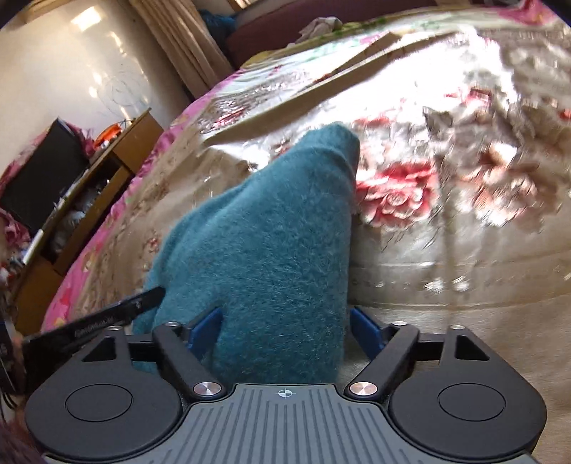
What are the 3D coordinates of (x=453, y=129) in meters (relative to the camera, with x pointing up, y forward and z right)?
(0.132, 0.235, 0.186)

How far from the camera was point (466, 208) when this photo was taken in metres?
0.185

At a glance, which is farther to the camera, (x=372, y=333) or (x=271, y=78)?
(x=271, y=78)

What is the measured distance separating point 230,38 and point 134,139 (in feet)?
4.109

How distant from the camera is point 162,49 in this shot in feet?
5.531

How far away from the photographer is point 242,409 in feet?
0.164

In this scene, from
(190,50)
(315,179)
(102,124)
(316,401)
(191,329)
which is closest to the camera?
(316,401)

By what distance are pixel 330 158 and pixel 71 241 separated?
4.045ft

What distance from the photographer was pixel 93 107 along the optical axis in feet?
4.291

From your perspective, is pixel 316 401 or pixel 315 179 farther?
pixel 315 179

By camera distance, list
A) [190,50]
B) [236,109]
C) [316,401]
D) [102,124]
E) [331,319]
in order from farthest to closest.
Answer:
1. [190,50]
2. [102,124]
3. [236,109]
4. [331,319]
5. [316,401]

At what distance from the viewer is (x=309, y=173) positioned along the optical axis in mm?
173

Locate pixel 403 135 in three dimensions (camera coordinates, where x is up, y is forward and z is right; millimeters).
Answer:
(128, 265, 133)

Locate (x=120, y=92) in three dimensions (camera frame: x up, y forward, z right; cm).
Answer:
(117.4, 147.1, -126.7)

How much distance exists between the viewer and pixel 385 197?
228mm

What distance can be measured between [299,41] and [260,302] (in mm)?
1755

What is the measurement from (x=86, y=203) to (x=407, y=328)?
138.3 centimetres

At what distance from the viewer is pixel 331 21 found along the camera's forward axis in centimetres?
108.7

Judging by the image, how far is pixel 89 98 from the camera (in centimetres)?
126.9

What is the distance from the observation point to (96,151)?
1144 millimetres

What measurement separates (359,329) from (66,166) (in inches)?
67.13

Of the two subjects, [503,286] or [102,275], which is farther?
[102,275]

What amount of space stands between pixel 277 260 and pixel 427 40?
666mm
